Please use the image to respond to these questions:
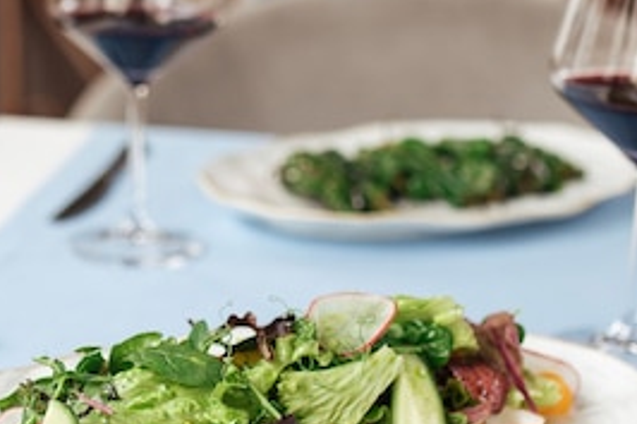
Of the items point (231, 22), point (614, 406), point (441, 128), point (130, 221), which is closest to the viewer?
point (614, 406)

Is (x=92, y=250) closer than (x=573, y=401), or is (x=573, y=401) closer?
(x=573, y=401)

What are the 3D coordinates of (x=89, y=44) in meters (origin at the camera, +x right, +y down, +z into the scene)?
(-0.17, -0.13, 1.18)

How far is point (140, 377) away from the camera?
2.24ft

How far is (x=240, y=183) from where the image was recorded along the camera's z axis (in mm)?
1228

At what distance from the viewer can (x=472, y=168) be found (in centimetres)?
121

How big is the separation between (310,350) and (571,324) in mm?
339

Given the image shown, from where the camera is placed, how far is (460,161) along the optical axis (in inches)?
48.5

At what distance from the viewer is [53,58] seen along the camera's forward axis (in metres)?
2.74

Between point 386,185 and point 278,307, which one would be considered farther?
point 386,185

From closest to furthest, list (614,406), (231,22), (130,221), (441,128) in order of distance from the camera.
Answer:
(614,406) → (130,221) → (441,128) → (231,22)

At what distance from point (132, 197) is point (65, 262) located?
109mm

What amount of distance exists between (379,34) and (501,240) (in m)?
0.79

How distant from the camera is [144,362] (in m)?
0.69

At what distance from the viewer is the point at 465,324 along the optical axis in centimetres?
77

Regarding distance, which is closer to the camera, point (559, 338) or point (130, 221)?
point (559, 338)

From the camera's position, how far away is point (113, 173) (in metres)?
1.31

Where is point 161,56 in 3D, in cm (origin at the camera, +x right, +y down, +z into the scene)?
(-12, -12, 117)

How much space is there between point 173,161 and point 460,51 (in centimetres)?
64

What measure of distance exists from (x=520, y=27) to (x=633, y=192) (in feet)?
2.18

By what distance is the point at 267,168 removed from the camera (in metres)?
1.27

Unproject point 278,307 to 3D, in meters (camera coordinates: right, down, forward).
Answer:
(-0.02, 0.06, 0.99)

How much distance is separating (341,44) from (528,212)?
0.78 meters
